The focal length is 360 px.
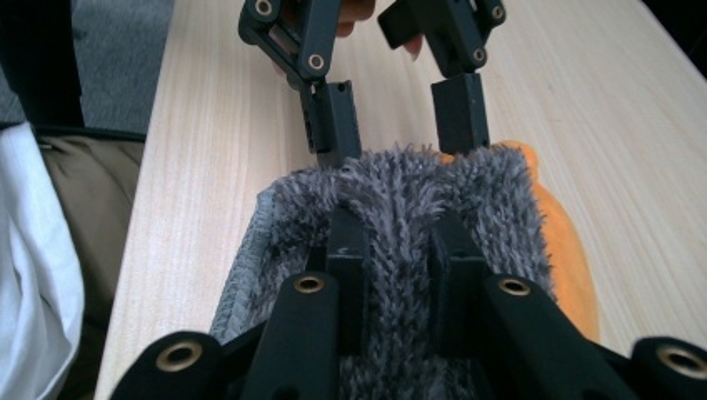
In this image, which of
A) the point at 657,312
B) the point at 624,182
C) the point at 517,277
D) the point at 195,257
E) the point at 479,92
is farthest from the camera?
the point at 624,182

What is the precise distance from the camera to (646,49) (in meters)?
0.454

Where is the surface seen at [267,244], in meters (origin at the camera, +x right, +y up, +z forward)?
(-0.020, -0.010, 0.084)

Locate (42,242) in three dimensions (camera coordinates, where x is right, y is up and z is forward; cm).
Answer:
(-20.5, -2.8, 23.7)

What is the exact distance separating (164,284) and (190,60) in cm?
16.4

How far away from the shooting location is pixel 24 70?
36.5 cm

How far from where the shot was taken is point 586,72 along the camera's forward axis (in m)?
0.389

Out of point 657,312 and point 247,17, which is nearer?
point 247,17

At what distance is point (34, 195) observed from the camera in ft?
0.812

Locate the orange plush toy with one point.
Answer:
[567,250]

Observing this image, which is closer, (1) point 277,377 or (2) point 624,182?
(1) point 277,377

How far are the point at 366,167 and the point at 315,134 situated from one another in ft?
0.151

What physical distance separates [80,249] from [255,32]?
227mm

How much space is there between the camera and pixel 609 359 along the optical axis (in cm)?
6.2

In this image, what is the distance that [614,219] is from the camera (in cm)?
28.6

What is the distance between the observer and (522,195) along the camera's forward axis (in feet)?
0.273

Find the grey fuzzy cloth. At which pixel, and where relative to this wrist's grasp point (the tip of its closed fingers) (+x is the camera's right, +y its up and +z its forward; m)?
(401,207), offset (0.002, 0.005, -0.031)

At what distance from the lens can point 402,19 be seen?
6.87 inches

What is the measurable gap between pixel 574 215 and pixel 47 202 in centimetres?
38.2
